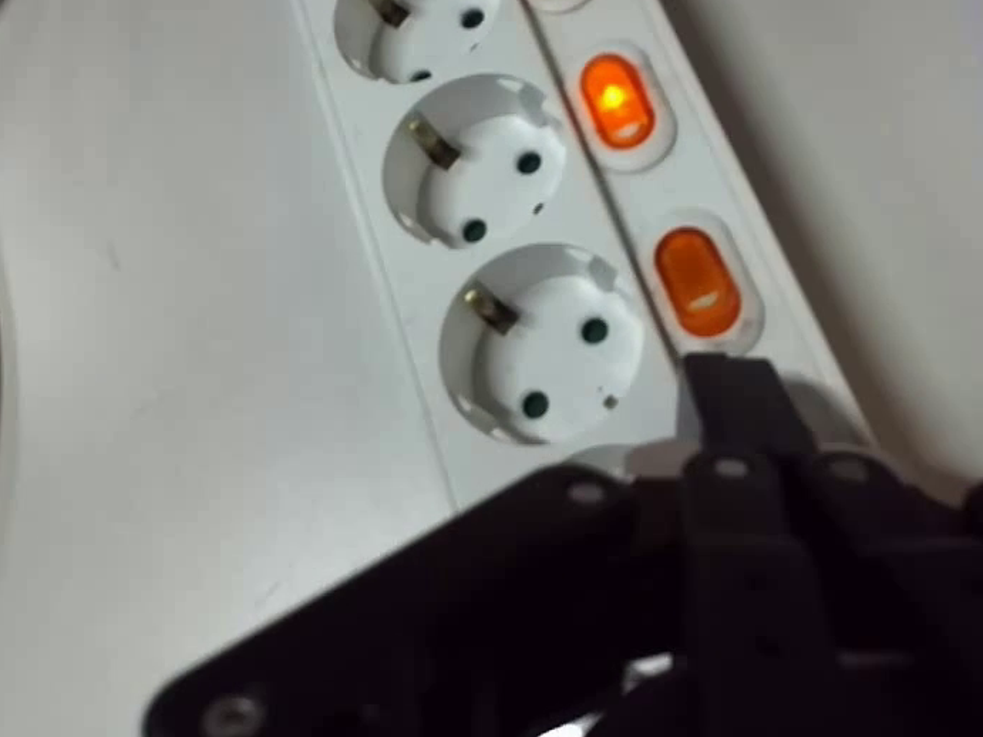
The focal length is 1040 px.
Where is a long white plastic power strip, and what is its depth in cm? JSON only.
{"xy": [586, 218], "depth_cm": 18.6}
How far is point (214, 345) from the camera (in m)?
0.261
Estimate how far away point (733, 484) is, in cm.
12.5
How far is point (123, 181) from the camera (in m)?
0.286
